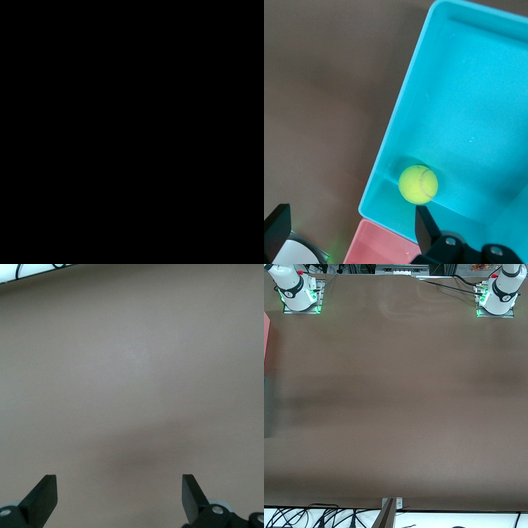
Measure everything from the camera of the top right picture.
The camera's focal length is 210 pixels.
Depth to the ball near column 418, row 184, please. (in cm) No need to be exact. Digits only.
34

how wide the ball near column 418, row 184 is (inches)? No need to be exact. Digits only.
3

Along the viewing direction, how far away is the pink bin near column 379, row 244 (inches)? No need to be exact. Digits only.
20

